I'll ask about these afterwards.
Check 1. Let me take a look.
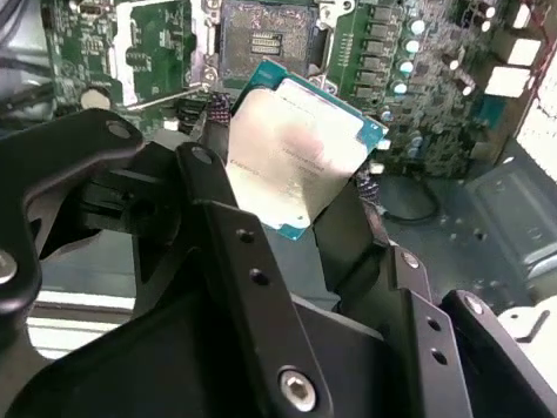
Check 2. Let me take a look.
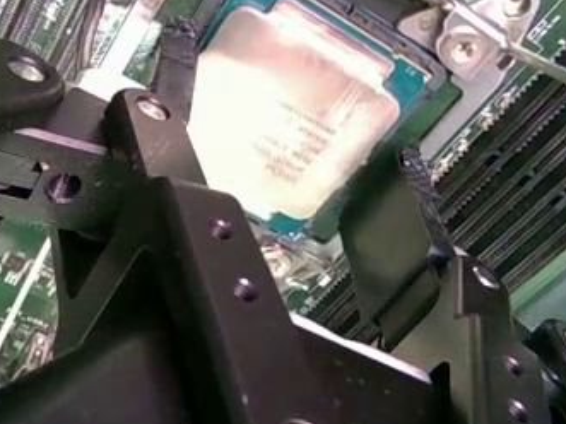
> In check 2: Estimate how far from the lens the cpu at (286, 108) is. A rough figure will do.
143 mm
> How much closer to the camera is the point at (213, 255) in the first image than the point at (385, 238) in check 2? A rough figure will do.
58 mm
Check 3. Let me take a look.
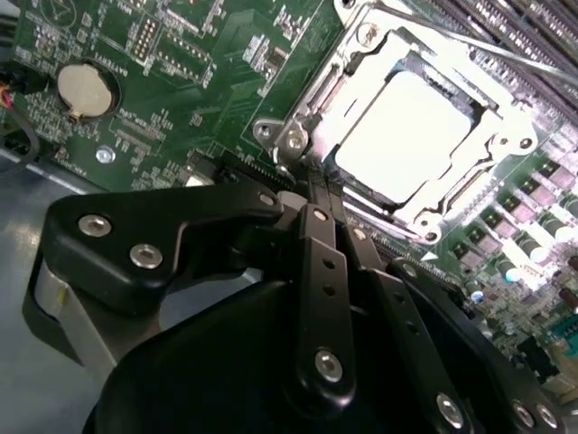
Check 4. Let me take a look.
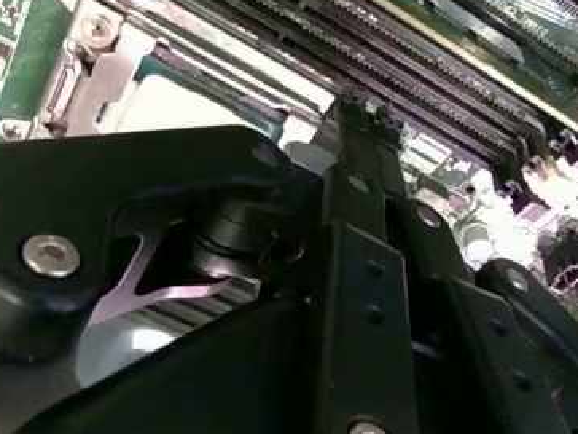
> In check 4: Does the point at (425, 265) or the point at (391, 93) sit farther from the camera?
The point at (391, 93)
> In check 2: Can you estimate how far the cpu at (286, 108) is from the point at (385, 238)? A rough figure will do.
34 mm
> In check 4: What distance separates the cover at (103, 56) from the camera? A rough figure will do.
164 mm
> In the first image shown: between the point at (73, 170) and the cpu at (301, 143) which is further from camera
The cpu at (301, 143)
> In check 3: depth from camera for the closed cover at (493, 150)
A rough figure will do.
145 mm
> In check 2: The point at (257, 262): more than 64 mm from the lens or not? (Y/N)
Y
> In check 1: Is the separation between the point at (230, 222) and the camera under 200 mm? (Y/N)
Y
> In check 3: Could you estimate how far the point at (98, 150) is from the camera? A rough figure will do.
152 mm
